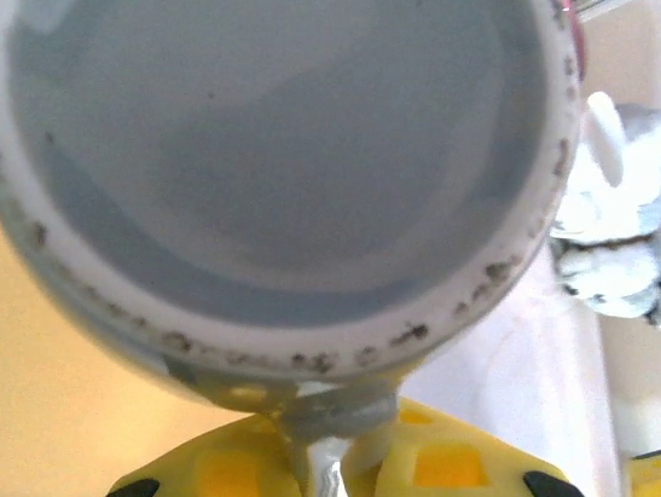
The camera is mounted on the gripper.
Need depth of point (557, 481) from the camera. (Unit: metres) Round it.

0.06

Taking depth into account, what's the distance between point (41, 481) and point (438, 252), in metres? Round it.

0.22

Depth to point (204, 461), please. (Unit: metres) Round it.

0.07

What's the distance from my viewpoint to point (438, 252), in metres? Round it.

0.05

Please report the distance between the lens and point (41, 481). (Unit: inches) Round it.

8

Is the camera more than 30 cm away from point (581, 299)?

Yep

